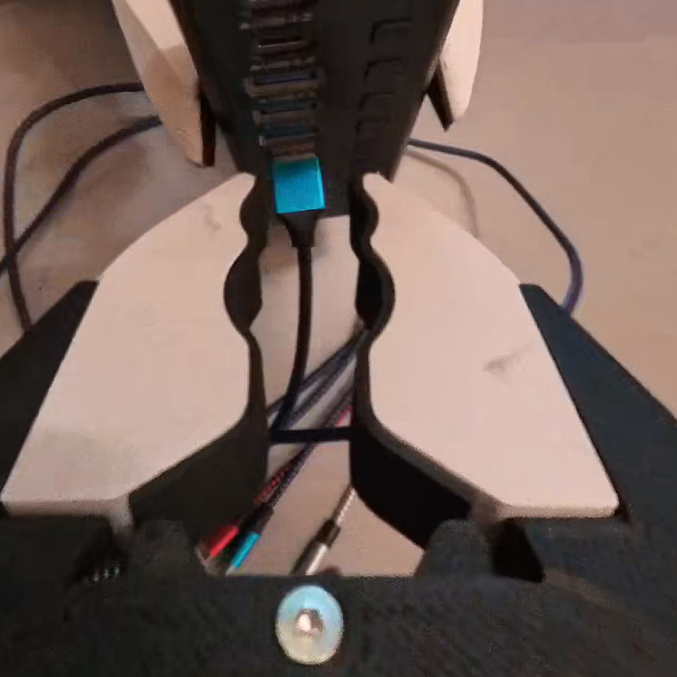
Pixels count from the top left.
- What's the range from the camera to the surface at [156, 308] in cm?
- 8.9 centimeters
- Camera-to-surface at [594, 226] range in cm?
- 29.2 centimeters
- I'd like to know which is nearer the camera: the surface at [121, 667] or the blue plug @ [297, 184].
- The surface at [121, 667]
- I'm checking: the surface at [95, 571] further than 14 centimeters from the camera?
- No
- i need the depth for the surface at [509, 222]
Use cm.
- 28.3 centimeters
